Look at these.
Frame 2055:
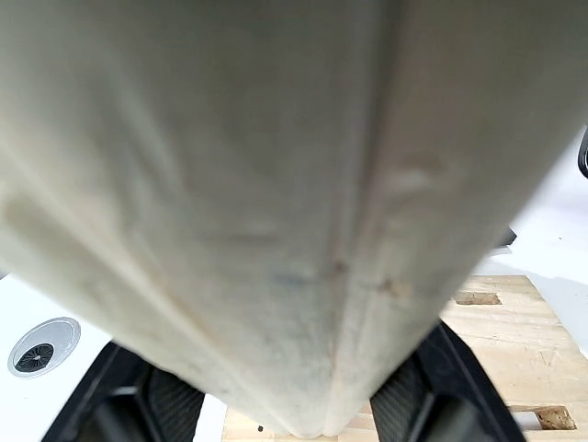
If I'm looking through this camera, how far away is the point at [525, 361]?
about 16.5 centimeters
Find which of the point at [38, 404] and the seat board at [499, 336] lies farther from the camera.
the point at [38, 404]
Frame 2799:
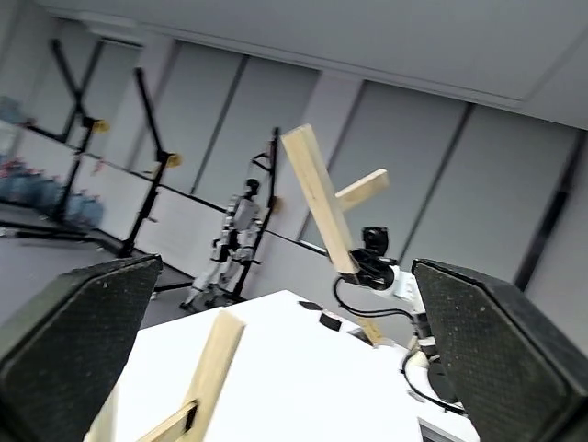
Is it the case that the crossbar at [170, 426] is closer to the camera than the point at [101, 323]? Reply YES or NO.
NO
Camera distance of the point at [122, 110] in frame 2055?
about 3.8 centimeters
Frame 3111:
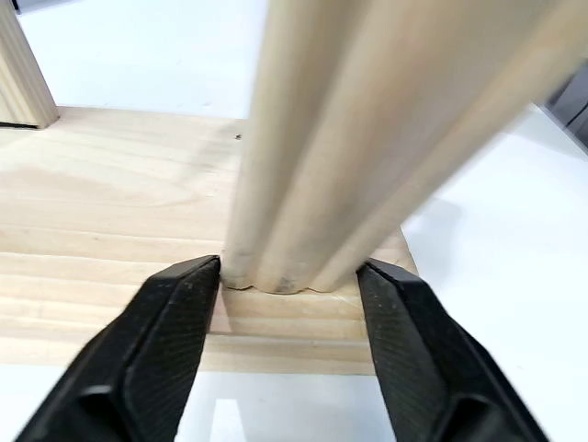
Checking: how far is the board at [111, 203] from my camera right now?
about 12.0 centimeters
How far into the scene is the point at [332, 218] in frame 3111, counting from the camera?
about 6.7 centimeters
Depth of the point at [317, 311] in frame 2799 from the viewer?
about 129.4 centimeters
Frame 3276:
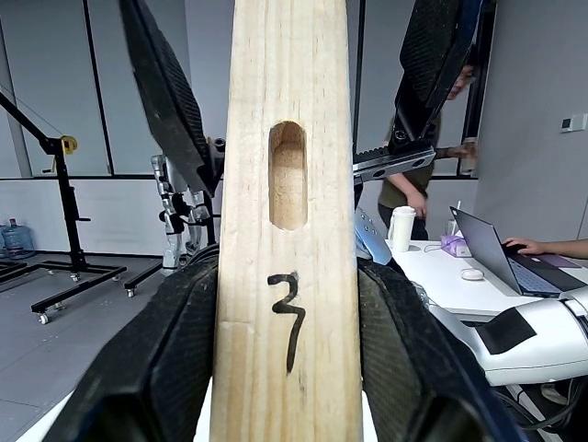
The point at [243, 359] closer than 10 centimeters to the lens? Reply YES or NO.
YES
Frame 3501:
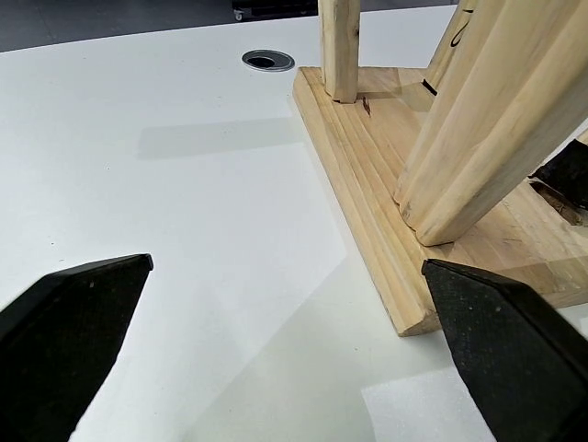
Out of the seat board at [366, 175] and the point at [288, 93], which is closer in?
the seat board at [366, 175]
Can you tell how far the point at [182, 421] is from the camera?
about 10.5 centimeters
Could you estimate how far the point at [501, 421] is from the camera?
about 6.2 centimeters
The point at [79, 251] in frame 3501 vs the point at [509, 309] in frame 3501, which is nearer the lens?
the point at [509, 309] in frame 3501
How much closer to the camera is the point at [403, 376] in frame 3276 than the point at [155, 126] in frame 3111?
10.5 centimeters
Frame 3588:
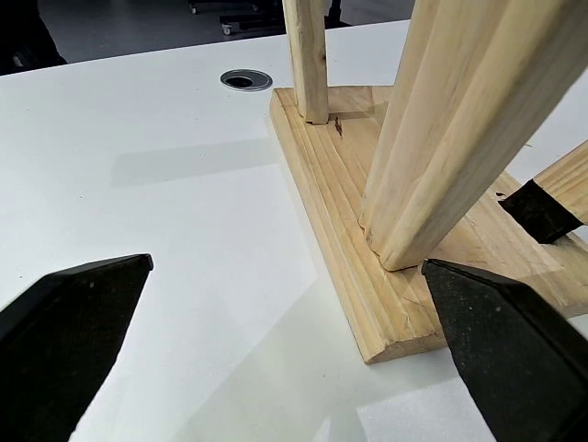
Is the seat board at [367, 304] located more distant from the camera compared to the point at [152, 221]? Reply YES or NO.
NO
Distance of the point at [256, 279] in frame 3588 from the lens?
about 15.5 centimeters
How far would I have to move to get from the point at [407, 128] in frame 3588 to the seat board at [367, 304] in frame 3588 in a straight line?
about 7.1 centimeters
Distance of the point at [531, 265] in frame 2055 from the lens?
about 28.4 centimeters
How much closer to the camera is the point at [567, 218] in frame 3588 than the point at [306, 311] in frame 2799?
109.3 centimeters
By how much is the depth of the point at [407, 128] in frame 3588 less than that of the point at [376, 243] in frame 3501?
5.3 centimeters
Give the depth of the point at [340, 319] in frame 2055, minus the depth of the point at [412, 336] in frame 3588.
-6.0 centimeters
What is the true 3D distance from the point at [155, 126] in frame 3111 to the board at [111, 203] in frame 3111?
about 6.5 centimeters
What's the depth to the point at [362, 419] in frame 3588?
about 11.7 centimeters
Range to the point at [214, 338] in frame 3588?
about 13.3 centimeters
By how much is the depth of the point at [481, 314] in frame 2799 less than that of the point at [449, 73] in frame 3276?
3.9 centimeters
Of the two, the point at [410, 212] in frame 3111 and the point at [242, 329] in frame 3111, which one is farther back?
the point at [242, 329] in frame 3111
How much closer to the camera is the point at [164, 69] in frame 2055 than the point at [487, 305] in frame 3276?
71.5 centimeters
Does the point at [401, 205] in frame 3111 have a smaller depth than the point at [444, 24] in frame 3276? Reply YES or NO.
YES
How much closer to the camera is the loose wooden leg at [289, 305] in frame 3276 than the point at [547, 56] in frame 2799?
151.3 centimeters
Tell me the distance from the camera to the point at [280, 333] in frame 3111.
about 9.4 centimeters
